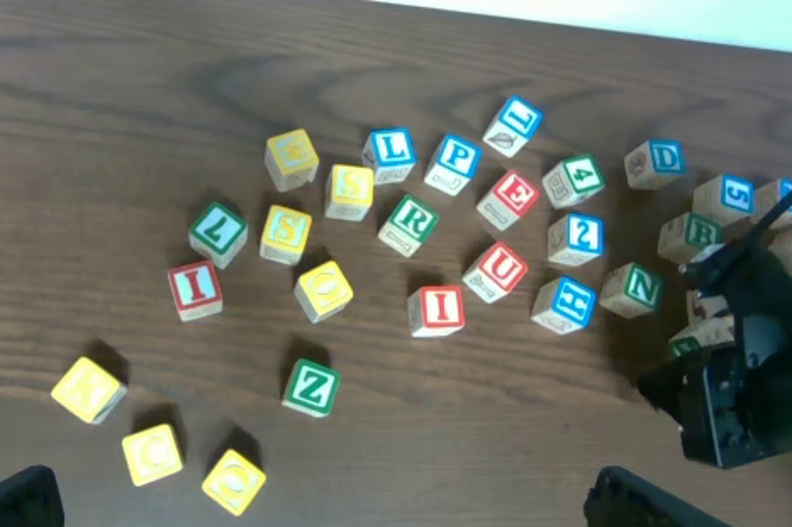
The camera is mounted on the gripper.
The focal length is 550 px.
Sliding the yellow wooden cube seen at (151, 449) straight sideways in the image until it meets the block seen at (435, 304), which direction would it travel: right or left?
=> right
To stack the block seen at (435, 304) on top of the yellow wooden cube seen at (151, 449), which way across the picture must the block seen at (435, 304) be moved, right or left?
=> left
